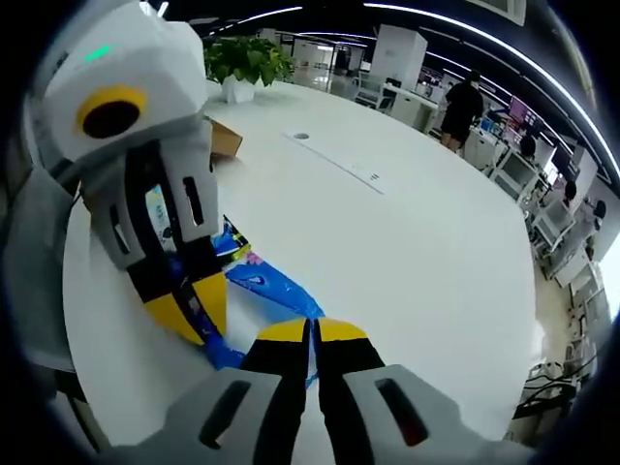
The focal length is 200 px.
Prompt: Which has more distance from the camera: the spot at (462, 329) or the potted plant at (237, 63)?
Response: the potted plant at (237, 63)

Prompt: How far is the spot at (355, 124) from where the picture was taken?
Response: roughly 60.0 centimeters

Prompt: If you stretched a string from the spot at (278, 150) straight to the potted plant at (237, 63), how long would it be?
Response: roughly 47.1 centimeters

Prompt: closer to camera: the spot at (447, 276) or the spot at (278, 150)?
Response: the spot at (447, 276)

